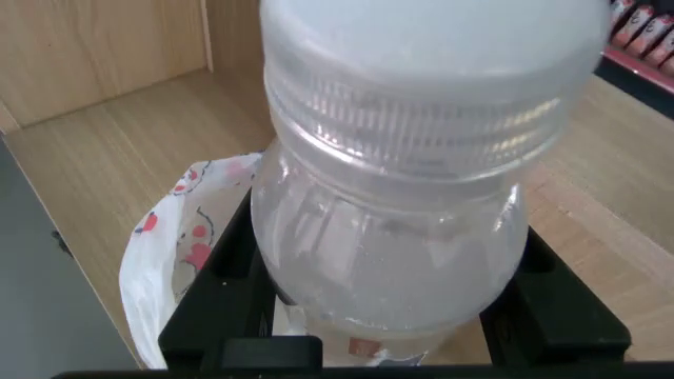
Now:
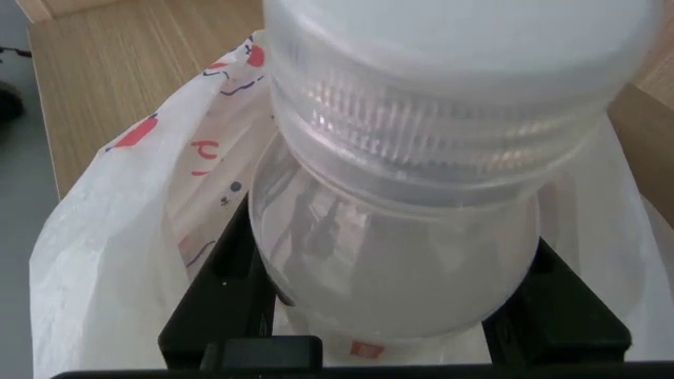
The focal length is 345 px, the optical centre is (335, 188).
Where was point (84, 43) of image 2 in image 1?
[55, 148]
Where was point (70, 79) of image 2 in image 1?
[53, 175]
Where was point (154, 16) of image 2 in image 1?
[99, 125]
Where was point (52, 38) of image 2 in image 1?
[28, 146]
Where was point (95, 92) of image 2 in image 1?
[74, 183]
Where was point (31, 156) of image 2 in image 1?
out of view
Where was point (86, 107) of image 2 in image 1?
[72, 194]
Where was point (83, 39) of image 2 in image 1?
[53, 145]
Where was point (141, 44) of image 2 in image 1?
[96, 147]
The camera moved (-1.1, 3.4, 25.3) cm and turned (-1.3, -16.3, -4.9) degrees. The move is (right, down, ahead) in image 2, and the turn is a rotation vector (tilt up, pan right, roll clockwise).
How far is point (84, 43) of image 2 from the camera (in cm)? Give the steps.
Match in image 1: (55, 148)
Lens distortion: small
Corrected for the turn = (55, 148) rotated by (1.3, 16.3, 4.9) degrees = (193, 131)
Shift in x = 193 - 84 = 109 px
Pixels from centre = 193 - 335 = -142 px
Depth = (focal length * move right - pixels from centre * move ahead) / shift = (345 * (-1.1) - (-142) * 25.3) / 109 = (-379.5 - (-3592.6)) / 109 = 3213.1 / 109 = 29.5 cm
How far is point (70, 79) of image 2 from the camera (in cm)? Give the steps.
Match in image 1: (53, 175)
Lens distortion: small
Corrected for the turn = (53, 175) rotated by (1.3, 16.3, 4.9) degrees = (190, 153)
Shift in x = 190 - 70 = 120 px
Pixels from centre = 190 - 335 = -145 px
Depth = (focal length * move right - pixels from centre * move ahead) / shift = (345 * (-1.1) - (-145) * 25.3) / 120 = (-379.5 - (-3668.5)) / 120 = 3289 / 120 = 27.4 cm
